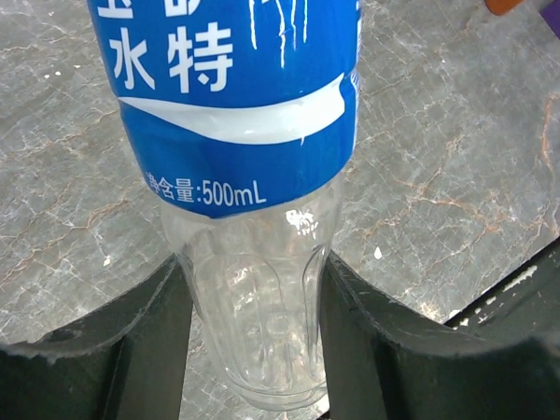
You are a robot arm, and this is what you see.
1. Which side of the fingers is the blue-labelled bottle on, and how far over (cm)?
Left 0.4 centimetres.
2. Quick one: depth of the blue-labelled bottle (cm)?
7.6 centimetres.
